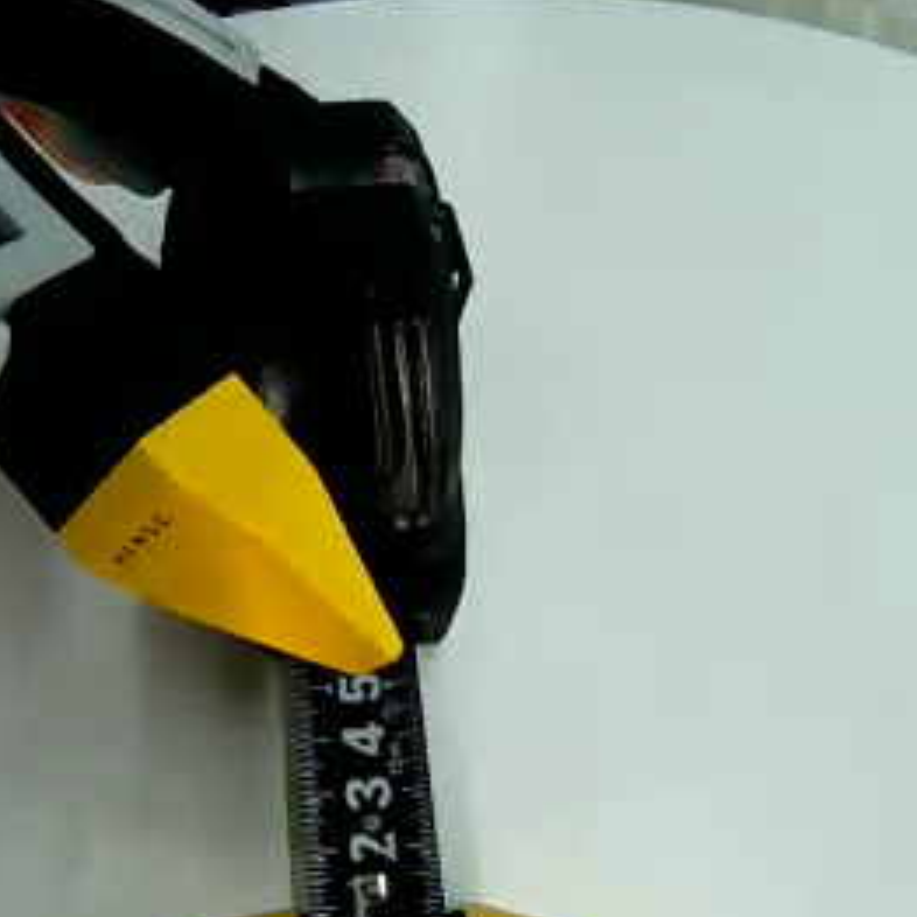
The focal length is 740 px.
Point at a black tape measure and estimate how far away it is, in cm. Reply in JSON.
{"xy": [362, 806], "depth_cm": 11.4}
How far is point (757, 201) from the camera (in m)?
0.214
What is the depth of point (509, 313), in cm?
19.2
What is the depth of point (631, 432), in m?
0.171
